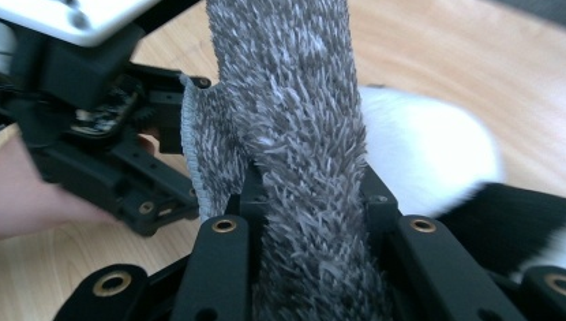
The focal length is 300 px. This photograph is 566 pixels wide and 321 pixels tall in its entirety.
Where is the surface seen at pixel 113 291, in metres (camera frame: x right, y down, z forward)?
(-0.032, 0.024, 0.055)

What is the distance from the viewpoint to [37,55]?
0.11m

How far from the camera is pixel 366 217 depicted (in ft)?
0.25

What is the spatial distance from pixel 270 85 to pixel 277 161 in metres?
0.02

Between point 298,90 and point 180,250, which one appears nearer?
point 298,90

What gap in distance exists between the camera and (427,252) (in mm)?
62

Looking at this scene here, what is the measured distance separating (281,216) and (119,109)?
0.380ft

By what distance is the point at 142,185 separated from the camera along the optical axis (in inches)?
5.57

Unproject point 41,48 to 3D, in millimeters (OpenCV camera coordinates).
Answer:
(-94, -43, 114)

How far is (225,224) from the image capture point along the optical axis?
7.3 centimetres

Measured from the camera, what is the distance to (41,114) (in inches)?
5.18

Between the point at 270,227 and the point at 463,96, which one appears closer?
the point at 270,227

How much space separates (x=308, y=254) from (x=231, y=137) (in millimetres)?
51

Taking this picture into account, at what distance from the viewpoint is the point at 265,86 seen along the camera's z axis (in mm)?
82

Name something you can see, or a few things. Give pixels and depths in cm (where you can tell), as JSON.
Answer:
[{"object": "grey shaggy cloth", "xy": [293, 100], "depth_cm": 8.1}, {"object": "panda", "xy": [423, 155]}]

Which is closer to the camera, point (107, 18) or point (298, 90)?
point (298, 90)

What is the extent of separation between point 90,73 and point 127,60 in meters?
0.02

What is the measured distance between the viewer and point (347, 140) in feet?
0.27
